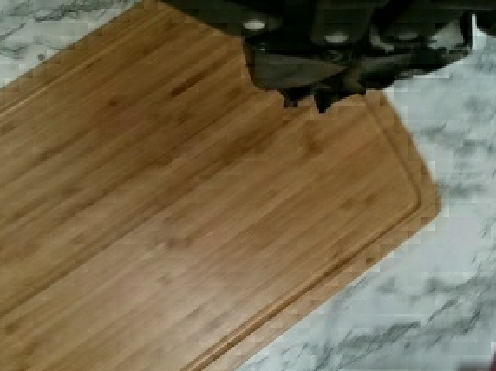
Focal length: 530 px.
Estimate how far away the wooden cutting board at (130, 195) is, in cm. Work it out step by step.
True size ~ 29.2 cm
Edges: (48, 62), (236, 364)
Apparent size = sqrt((236 - 48)**2 + (364 - 62)**2) = 356 px
Distance from the camera = focal length * true size / apparent size = 530 * 29.2 / 356 = 43.5 cm
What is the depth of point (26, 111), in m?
0.443
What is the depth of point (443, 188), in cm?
46.9
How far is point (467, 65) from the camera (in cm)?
48.9
